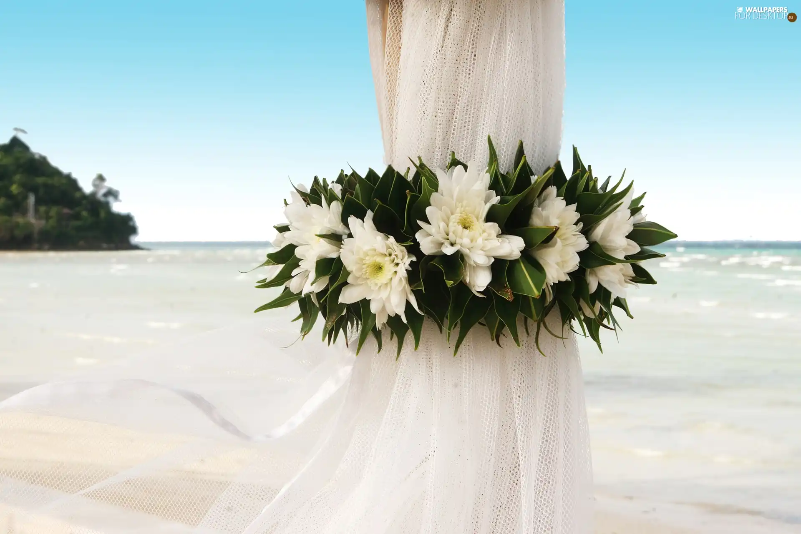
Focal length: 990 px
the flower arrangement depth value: 34.5 inches
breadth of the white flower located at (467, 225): 4.2 inches
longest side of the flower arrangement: 14.6 inches
